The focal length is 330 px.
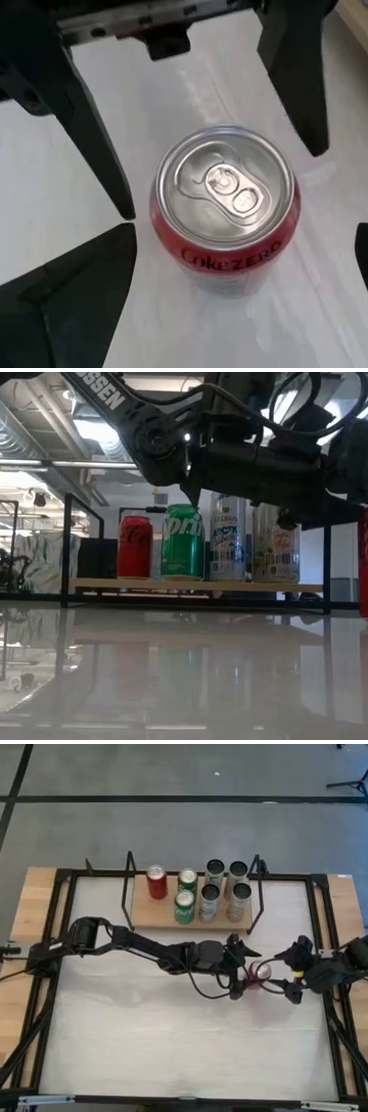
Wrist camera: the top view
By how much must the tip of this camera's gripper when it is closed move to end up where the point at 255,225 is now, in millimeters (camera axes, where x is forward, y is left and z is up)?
(11, -4, 3)

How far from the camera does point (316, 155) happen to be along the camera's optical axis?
0.134 m

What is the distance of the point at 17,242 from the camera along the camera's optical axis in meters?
0.266

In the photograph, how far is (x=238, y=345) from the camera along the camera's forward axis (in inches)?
8.39

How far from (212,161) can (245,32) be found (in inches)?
10.02

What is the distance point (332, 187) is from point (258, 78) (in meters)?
0.125

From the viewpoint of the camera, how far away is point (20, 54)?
113 millimetres

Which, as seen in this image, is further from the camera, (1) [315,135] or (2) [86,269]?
(1) [315,135]

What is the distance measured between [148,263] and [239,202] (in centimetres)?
14.0

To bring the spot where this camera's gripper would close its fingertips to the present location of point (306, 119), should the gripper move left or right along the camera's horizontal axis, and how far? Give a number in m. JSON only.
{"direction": "right", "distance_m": 0.030}

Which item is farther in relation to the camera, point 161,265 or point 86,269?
point 161,265

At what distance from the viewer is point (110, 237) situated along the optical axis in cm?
9.1

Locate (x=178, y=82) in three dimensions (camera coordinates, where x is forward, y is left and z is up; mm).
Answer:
(314, 4, 96)

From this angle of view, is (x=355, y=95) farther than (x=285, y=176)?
Yes

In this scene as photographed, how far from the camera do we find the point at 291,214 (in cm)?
12.2

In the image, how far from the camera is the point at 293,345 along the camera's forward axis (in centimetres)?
20.8

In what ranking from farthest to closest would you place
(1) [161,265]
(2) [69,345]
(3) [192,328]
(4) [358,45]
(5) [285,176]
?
(4) [358,45] > (1) [161,265] > (3) [192,328] > (5) [285,176] > (2) [69,345]

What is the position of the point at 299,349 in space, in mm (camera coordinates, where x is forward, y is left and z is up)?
(207, -75, -107)

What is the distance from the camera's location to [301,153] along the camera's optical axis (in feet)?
0.870

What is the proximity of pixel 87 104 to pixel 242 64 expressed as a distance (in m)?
0.231

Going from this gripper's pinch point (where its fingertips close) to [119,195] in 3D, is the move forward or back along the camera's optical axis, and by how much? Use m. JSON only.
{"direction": "forward", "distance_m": 0.019}

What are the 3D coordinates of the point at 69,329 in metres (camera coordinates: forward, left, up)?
(0.067, 0.022, -0.029)

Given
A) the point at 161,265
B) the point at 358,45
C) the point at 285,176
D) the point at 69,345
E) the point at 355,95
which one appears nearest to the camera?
the point at 69,345

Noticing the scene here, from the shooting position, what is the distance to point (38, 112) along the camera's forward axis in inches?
5.95

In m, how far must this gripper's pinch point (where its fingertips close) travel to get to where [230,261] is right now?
0.017

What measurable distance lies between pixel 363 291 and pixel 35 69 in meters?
0.229

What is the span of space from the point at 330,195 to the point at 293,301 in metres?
0.086
